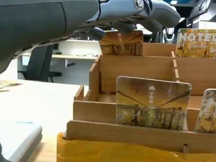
Question: Now find how far the box near <186, 141> is from the spot at <69, 76>. A rough figure will do. Tell me briefly.
Answer: Estimated: 285 cm.

Question: Now find how far the spot at <156, 161> is from the spot at <207, 154>. A rough figure will do. Tell me briefly.
Answer: Estimated: 4 cm.

Question: Now find how far the spot at <130, 115> is from the spot at <103, 158>. A rough figure will do. Tell me briefly.
Answer: Estimated: 4 cm.

Question: Now find how far the spot at <140, 40> is from the spot at <100, 149>. A rough figure will do. Tell me briefly.
Answer: Estimated: 13 cm.

Question: Need depth of the box near <186, 141> from the camera. A rough figure will do. Tell me briefly.
Answer: Its depth is about 14 cm.

Question: Find which of the spot at <69, 76> and the spot at <140, 40> lies farther from the camera. Tell me briefly.
Answer: Probably the spot at <69, 76>.

Question: Range to the spot at <207, 154>? A rough figure will do. Tell me briefly.
Answer: That's 14 cm.

